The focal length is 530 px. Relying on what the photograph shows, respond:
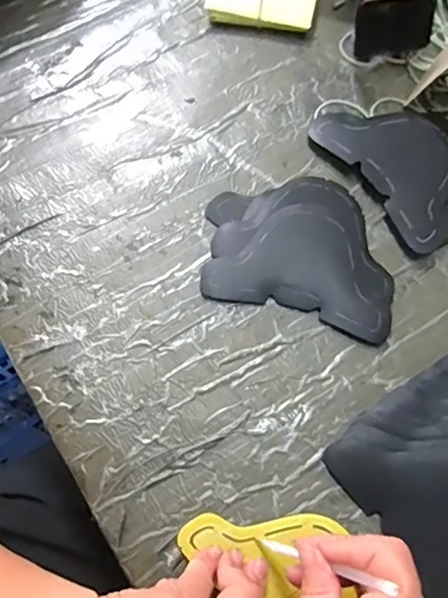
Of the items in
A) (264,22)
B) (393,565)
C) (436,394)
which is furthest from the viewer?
(264,22)

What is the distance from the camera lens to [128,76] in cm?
45.2

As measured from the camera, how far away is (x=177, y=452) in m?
0.341

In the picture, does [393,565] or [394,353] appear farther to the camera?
[394,353]

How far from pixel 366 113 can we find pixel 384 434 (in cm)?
25.9

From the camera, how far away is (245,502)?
33.5cm

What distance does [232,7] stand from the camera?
0.467 m

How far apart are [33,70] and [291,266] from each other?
277mm

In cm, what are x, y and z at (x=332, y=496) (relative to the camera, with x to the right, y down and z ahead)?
(6.8, 12.8, 34.2)

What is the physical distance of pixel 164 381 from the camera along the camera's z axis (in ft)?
1.178

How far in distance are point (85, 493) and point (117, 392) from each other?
0.223 ft

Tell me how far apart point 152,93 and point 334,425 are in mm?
304

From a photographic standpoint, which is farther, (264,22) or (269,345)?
(264,22)

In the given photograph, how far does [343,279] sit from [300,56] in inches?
8.36

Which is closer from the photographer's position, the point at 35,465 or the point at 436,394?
the point at 436,394

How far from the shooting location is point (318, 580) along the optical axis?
0.261 m

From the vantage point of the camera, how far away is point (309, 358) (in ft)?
1.234

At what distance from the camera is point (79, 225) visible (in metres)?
0.398

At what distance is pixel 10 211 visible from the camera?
393 mm

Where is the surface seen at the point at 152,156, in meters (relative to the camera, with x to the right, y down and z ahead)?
(-0.059, -0.113, 0.426)

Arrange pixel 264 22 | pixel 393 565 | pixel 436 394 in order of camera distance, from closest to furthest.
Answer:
pixel 393 565 → pixel 436 394 → pixel 264 22

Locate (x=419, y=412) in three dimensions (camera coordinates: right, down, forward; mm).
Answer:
(129, 77, 362)

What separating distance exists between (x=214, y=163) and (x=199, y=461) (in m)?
0.232
